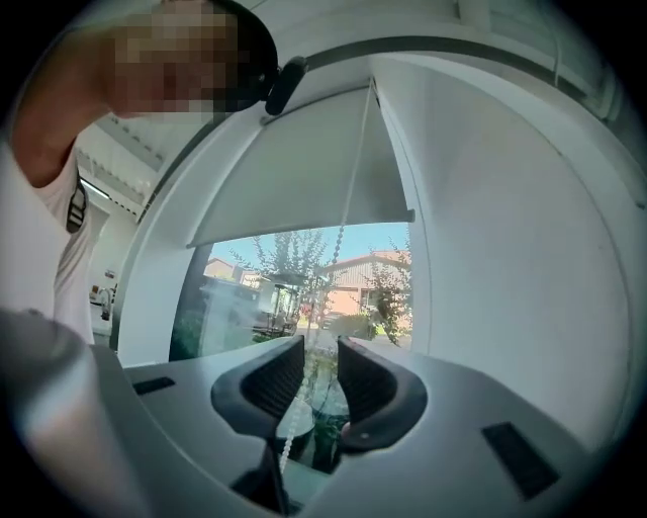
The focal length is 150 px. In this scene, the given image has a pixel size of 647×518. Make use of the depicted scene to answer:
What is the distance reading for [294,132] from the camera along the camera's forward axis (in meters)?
0.505

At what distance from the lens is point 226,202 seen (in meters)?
0.454

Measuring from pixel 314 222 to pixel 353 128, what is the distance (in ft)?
1.184

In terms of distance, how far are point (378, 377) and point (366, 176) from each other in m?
0.337

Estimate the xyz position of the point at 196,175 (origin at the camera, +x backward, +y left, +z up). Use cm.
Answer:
(-46.1, 51.2, 34.1)

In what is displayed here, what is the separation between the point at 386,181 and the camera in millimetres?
273

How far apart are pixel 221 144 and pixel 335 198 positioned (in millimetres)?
697

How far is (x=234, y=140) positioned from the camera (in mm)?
589

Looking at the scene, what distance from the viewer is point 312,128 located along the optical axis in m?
0.462

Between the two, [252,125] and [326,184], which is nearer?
[326,184]

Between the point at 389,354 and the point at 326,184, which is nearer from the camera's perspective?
the point at 389,354

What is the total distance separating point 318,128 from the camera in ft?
1.471

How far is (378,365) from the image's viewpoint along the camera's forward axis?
0.063m

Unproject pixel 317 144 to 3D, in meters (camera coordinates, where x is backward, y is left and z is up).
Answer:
(-0.403, 0.018, 0.357)

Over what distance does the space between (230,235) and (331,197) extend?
287 mm

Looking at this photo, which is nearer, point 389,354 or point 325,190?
point 389,354

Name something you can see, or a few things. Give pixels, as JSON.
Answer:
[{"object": "white fabric roller blind", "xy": [303, 171]}, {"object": "reddish house", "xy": [358, 273]}, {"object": "beads", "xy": [340, 237]}]

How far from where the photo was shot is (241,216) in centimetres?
39.1
